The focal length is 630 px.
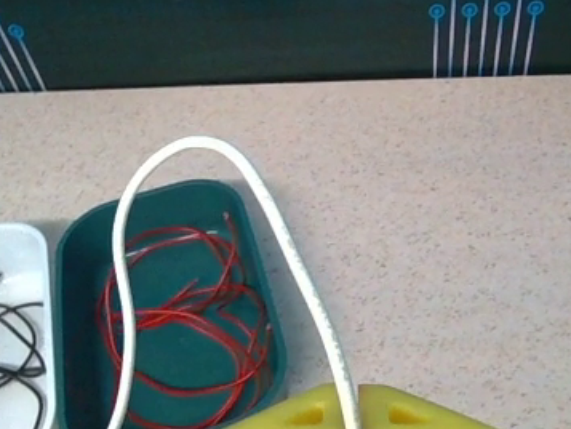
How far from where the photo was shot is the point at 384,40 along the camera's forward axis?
721 mm

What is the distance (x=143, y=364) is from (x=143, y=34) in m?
0.403

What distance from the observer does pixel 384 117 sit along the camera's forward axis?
0.707 metres

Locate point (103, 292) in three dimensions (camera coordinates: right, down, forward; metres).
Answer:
(-0.163, 0.070, 0.590)

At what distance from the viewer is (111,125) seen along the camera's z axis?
764mm

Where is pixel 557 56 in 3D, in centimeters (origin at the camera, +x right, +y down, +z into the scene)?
(32.3, -18.7, 70.8)

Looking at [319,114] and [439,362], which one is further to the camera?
[319,114]

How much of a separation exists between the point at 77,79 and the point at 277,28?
0.272 metres

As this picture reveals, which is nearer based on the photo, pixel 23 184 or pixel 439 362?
pixel 439 362

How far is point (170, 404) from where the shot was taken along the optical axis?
0.514 meters

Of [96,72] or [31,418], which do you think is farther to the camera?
[96,72]

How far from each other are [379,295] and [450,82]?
12.30 inches

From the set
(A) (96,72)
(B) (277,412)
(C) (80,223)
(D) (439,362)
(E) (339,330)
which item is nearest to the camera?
(B) (277,412)

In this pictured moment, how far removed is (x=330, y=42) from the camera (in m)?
0.731

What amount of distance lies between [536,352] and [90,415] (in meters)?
0.352

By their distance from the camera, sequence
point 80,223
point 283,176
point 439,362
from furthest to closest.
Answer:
point 283,176, point 80,223, point 439,362

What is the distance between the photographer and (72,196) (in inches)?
27.31

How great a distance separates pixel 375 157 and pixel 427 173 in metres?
0.061

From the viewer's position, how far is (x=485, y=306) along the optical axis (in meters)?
0.530

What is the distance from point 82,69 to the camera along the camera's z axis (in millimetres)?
803

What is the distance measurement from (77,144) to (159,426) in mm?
378

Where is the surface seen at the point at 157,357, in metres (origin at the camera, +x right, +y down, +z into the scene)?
(-0.106, 0.120, 0.545)

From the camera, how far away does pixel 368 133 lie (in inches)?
27.27
